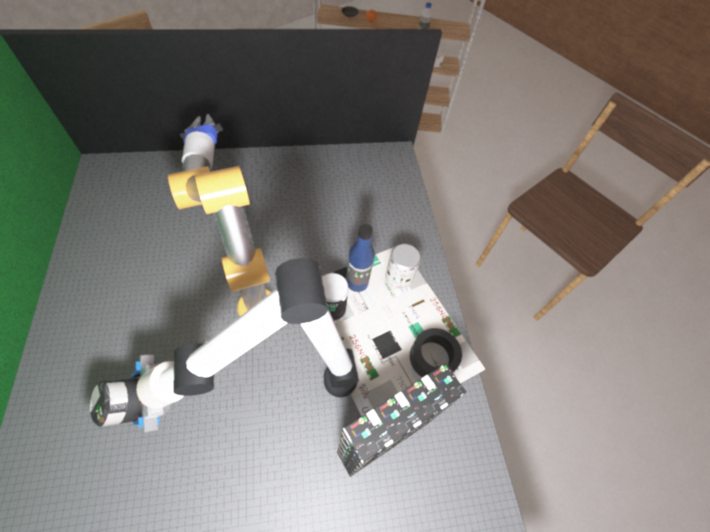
If you measured from the camera, would the can at pixel [402, 266] or the box at pixel [398, 418] be closer?

The box.

Estimate the camera's range to the point at [377, 305].

Approximately 1019 millimeters.

Which is nearer in depth, the point at [462, 266] or the jar at pixel [335, 295]?

The jar at pixel [335, 295].

What is the direct line distance between the box at pixel [398, 418] and the can at pixel [402, 266]?

Approximately 422 millimeters.

Please compute the straight-line distance between the jar at pixel [335, 295] and the point at [298, 38].

Approximately 650 millimeters.

